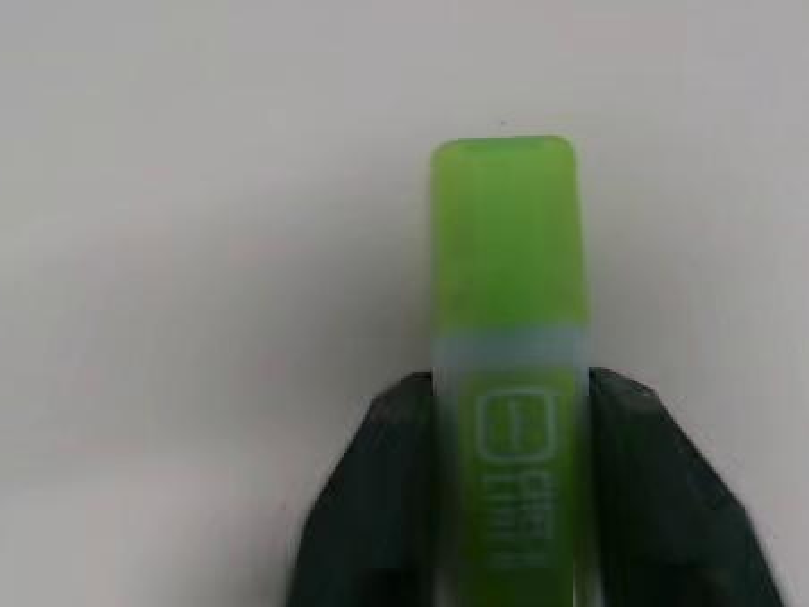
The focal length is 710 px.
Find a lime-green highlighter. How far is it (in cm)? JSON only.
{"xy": [512, 312], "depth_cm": 10.4}
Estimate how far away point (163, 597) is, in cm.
11.0
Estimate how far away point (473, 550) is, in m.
0.097
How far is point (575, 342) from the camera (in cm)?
10.4
